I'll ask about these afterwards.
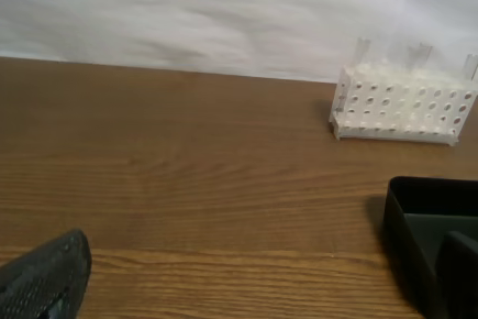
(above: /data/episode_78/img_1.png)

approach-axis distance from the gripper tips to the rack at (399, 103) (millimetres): 370
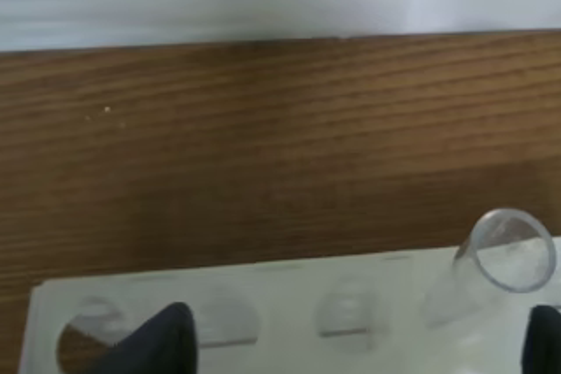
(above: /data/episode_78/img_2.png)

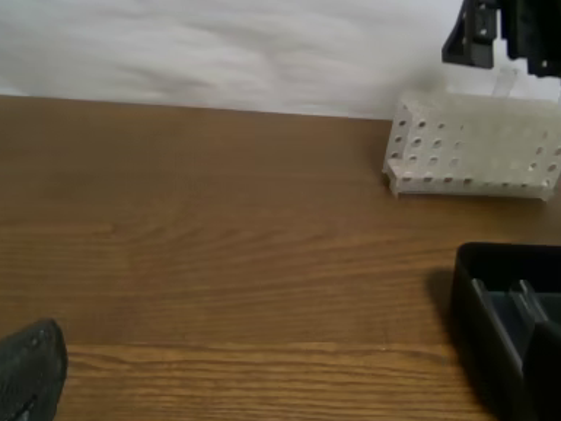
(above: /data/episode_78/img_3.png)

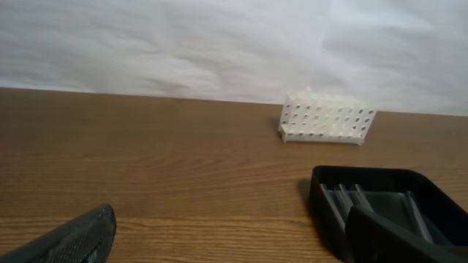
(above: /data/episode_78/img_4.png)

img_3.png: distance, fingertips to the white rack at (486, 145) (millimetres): 430
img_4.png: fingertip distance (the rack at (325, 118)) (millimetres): 431
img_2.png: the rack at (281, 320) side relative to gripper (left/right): left
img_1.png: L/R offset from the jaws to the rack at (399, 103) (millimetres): 174 right
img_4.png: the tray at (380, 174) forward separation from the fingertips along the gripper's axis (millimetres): 232
